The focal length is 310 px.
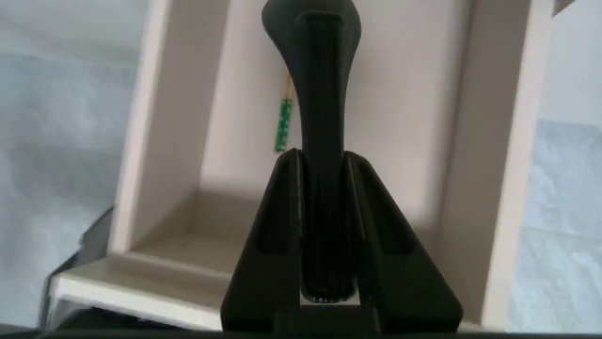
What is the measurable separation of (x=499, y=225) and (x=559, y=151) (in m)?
0.650

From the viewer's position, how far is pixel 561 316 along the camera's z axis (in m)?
0.739

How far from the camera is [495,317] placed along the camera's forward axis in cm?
26.5

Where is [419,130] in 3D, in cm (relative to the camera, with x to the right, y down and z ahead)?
(16.5, -5.1, 42.4)

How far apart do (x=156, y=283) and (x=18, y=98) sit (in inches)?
39.82

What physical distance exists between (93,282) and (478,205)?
37.6 cm

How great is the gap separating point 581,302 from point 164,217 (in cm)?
95.1

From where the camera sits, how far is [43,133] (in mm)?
912

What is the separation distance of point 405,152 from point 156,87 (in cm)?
31.5

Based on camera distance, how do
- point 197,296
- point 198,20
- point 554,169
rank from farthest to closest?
point 554,169
point 198,20
point 197,296

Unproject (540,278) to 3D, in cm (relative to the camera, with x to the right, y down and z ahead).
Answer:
(58.4, 27.0, 74.1)

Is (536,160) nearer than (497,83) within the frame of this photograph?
No

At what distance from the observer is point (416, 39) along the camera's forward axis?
0.430 m

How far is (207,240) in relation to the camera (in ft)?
1.313

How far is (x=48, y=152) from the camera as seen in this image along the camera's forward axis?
0.911 meters

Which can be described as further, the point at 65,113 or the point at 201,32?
the point at 65,113

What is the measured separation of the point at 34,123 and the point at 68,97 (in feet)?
0.440

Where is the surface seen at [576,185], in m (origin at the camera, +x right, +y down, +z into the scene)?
(0.661, 0.046, 0.731)

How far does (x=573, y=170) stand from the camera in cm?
73.2

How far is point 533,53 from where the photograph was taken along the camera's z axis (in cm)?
27.2

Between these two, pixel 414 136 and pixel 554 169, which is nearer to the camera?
pixel 414 136

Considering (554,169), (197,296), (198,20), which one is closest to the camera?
(197,296)

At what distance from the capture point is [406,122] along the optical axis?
0.425 m
